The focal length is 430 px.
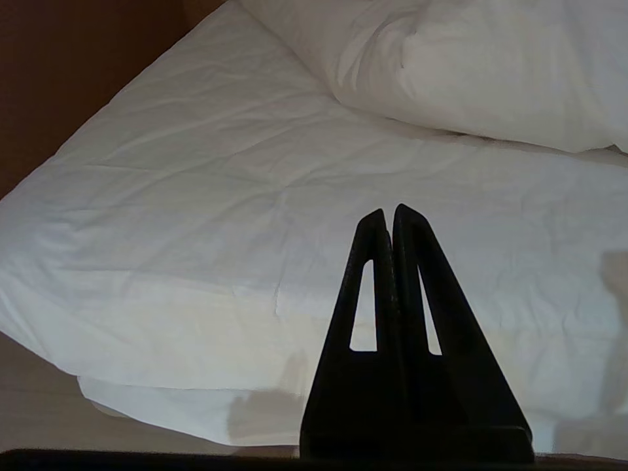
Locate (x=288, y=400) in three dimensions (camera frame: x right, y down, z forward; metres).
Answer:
(-0.033, 0.214, 0.559)

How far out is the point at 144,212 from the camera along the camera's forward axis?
521mm

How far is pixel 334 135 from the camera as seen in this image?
2.008 feet

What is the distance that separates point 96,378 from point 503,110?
0.641 meters

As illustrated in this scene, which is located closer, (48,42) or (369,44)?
(369,44)

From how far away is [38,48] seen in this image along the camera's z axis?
151.9 cm

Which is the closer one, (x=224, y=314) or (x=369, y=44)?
(x=224, y=314)

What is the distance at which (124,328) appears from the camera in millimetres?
526

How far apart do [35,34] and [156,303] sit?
1.455m

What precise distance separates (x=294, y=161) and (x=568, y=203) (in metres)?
0.340

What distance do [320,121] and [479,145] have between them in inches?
9.12

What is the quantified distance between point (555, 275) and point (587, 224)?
85mm

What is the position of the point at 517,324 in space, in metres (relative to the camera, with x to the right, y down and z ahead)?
(0.203, 0.088, 0.409)

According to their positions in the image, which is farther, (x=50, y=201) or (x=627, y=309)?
(x=50, y=201)

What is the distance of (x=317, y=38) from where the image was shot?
2.323ft

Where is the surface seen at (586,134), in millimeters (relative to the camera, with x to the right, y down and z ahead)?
(323, -120, 481)

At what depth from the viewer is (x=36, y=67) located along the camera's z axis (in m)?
1.518

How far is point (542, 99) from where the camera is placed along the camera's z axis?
474mm

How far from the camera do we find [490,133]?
529 mm

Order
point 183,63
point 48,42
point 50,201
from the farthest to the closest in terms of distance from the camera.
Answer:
1. point 48,42
2. point 183,63
3. point 50,201

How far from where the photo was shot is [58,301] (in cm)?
53.1

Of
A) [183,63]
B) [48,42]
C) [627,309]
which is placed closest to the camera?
[627,309]

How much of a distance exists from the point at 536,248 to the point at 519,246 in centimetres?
1.8
